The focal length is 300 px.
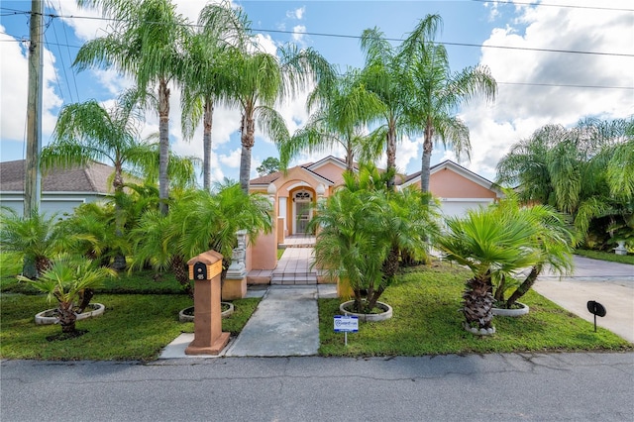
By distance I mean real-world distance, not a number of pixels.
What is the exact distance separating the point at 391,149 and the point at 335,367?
7.72 m

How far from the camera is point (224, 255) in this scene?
19.8ft

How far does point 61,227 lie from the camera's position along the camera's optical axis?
6.70m

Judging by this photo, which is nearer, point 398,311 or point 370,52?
point 398,311

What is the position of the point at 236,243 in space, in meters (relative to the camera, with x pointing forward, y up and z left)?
(6.38, -0.69, 1.73)

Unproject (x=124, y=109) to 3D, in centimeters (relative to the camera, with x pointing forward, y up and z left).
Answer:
(945, 323, 613)

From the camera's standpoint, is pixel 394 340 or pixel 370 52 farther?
pixel 370 52

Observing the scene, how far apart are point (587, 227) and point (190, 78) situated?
1703cm

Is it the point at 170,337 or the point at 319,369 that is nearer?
the point at 319,369

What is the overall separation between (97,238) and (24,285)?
3258mm

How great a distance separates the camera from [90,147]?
29.2 feet

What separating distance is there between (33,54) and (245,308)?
9.75 metres

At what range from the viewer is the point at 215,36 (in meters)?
8.09

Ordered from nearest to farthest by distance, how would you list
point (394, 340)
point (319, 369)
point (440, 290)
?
point (319, 369), point (394, 340), point (440, 290)

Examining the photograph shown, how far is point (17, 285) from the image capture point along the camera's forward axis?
8.46 metres

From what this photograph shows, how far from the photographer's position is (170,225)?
20.0ft

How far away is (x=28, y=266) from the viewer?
8.95 metres

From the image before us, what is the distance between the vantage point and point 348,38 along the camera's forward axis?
935 centimetres

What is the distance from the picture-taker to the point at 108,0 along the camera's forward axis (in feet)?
25.3

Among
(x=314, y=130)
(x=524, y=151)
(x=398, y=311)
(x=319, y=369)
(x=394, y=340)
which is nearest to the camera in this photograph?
(x=319, y=369)

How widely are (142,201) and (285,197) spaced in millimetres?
8446

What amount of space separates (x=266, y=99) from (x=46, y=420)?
25.4ft

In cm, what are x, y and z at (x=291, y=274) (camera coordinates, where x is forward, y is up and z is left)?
(919, -198, 78)
